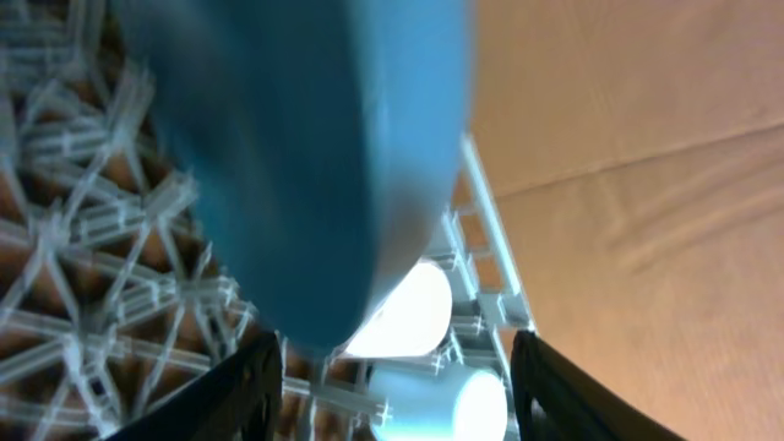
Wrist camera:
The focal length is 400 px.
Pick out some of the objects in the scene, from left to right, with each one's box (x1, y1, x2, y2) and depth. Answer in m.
1. white dish rack: [0, 0, 535, 440]; 0.228 m
2. white cup: [341, 260, 452, 358]; 0.248 m
3. white cup: [369, 364, 508, 441]; 0.263 m

